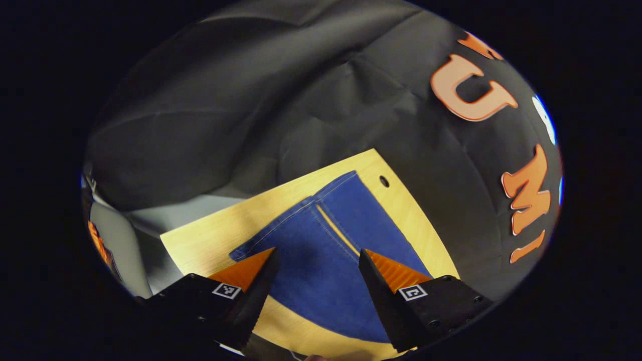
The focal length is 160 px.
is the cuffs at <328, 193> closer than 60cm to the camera Yes.
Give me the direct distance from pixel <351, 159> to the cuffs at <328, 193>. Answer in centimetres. Approx. 21.4cm.
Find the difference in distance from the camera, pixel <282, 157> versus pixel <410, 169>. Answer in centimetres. Approx. 20.0cm.
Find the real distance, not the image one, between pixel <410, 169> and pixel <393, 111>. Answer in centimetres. Approx. 28.5cm.
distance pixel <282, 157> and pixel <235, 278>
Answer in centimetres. Approx. 78.4cm.
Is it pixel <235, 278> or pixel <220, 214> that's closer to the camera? Pixel <235, 278>.
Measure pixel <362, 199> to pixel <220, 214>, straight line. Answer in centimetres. Approx. 35.6cm.
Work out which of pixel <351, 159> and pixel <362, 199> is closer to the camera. Pixel <362, 199>.
